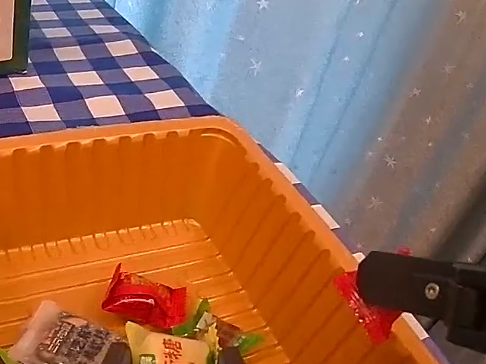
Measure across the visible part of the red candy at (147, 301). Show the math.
Actual size ≈ 4.8 cm
Edge pixels: (108, 287), (187, 315)
Size in the image = √((187 − 108)² + (315 − 287)²) = 84 px
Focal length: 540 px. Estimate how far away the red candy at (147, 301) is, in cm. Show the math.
Distance from the camera = focal length × actual size / size in the image = 540 × 4.8 / 84 = 30.9 cm
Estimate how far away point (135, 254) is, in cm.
34.6
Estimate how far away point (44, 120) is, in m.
0.426
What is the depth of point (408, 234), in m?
1.221
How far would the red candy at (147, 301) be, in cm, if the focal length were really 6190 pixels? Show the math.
Distance from the camera = focal length × actual size / size in the image = 6190 × 4.8 / 84 = 353.7 cm
